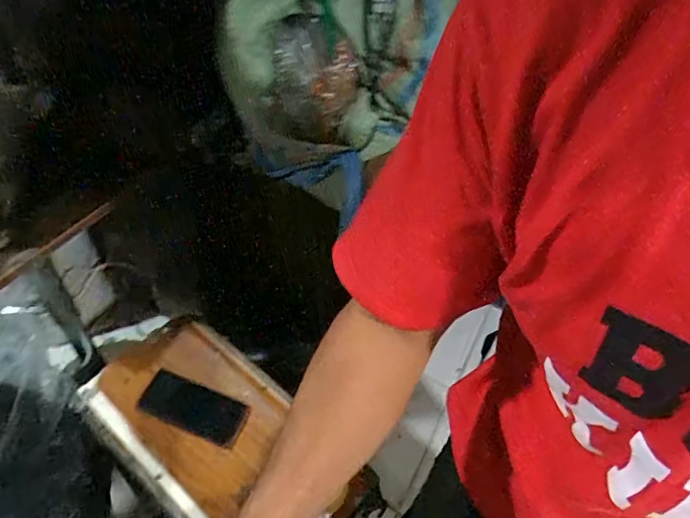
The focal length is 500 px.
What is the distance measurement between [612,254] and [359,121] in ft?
2.206

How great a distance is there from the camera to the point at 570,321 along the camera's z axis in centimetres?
25.9

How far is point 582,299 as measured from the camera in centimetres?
24.6

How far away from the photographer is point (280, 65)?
2.567ft

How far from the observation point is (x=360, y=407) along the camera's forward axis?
0.407 meters

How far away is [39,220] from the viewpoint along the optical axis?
0.744 meters

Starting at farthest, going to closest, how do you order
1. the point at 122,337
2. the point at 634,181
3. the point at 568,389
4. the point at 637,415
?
1. the point at 122,337
2. the point at 568,389
3. the point at 637,415
4. the point at 634,181

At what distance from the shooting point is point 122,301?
1540 millimetres

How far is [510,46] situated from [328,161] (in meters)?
0.650

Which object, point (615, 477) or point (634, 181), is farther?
point (615, 477)

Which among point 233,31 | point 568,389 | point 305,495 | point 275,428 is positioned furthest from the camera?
point 275,428

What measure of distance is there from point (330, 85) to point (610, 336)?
2.313 ft

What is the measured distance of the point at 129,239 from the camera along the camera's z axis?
137.3cm

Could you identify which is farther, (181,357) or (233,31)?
(181,357)

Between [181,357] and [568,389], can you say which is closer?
[568,389]

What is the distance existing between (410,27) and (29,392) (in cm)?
95.3

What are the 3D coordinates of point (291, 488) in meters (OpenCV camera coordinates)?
(-0.042, 0.180, 0.391)

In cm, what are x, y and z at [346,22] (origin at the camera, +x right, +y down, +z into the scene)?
(0.3, -38.0, 80.0)

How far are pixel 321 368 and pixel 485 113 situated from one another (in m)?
0.243

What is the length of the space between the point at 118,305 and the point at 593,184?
5.099ft

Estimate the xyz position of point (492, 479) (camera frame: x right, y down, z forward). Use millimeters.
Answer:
(159, 238, 537)

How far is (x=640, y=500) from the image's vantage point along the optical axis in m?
0.288

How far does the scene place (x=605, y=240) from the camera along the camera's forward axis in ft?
0.736
